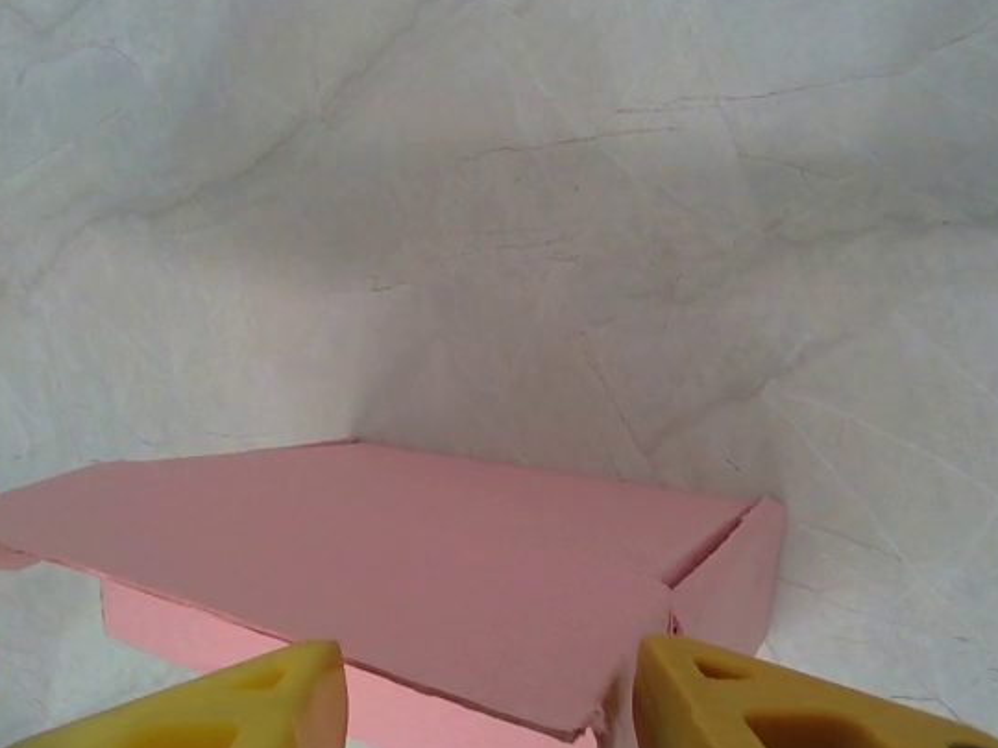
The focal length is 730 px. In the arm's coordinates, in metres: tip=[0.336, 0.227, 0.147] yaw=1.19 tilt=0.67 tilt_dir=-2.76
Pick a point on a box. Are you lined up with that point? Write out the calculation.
Box: at (374, 569)
Where the gripper would land if lowered straight down: (495, 672)
Gap right in the picture ≈ -0.035 m
Gap up in the picture ≈ 0.006 m
Picture right, in the arm's axes = (cos(yaw), sin(yaw)) = (cos(1.19), sin(1.19)) = (0.372, 0.928)
Picture up, in the arm's axes = (-sin(yaw), cos(yaw)) = (-0.928, 0.372)
Move = gap right * picture right + gap up * picture up = -0.035 * (0.372, 0.928) + 0.006 * (-0.928, 0.372) = (-0.019, -0.030) m
New position = tip + move = (0.336, 0.227) + (-0.019, -0.030) = (0.317, 0.197) m
Length of the move = sqrt((-0.019)^2 + (-0.030)^2) = 0.036 m
Lined up (within 0.02 m)? 0.036 >= 0.02, so no
